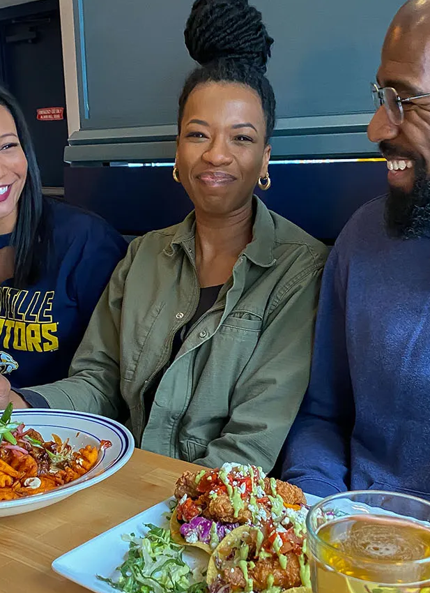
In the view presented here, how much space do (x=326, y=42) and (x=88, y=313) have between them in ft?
3.47

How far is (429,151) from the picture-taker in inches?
49.5

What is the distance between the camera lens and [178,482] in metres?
0.91

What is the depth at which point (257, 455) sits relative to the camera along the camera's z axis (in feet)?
4.48

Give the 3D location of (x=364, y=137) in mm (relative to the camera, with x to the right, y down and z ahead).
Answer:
(416, -438, 1936)

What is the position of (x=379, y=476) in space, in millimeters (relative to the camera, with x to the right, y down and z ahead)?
(317, 345, 1280)

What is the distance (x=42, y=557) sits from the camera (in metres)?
0.84

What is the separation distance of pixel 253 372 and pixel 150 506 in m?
0.58

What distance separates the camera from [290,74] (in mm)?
2170

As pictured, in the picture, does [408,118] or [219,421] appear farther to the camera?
[219,421]

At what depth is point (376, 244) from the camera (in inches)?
54.2

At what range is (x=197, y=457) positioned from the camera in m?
1.51

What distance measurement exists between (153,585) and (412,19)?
1.02 metres

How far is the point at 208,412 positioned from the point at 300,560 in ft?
2.64

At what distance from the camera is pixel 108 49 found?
106 inches

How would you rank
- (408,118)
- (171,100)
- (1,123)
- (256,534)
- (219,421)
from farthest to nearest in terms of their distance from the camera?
(171,100), (1,123), (219,421), (408,118), (256,534)

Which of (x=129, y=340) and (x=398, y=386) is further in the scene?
(x=129, y=340)

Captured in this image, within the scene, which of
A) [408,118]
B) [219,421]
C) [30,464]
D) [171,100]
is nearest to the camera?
[30,464]

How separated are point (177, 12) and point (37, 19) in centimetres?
284

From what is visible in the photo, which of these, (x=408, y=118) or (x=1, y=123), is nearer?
(x=408, y=118)

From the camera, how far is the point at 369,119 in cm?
196

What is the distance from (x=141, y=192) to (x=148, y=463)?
134 cm

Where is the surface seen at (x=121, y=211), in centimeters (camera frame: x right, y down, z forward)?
(-32, -28, 237)
